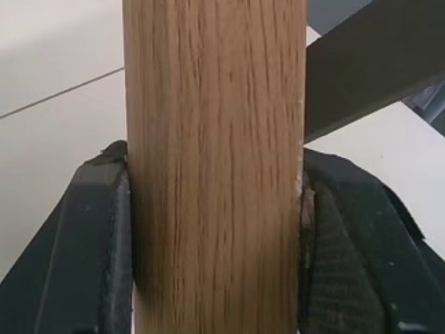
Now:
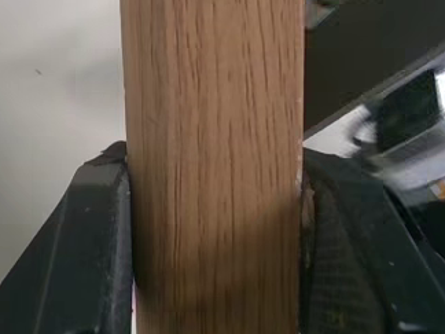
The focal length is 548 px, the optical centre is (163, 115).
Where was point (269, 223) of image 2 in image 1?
moved
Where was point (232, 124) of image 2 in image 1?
moved
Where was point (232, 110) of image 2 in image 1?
moved
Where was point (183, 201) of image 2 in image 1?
moved
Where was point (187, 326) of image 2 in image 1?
moved
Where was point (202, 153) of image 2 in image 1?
moved
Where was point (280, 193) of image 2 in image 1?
moved
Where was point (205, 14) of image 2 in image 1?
moved
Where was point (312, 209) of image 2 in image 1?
on the gripper
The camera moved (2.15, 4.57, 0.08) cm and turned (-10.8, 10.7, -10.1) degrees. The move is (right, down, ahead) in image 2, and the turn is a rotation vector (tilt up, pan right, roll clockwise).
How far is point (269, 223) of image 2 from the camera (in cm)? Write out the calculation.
In image 1: it moved, so can't triangulate
Depth ≈ 8.2 cm
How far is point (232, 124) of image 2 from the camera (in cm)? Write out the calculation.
In image 1: it moved, so can't triangulate
Depth ≈ 8.2 cm
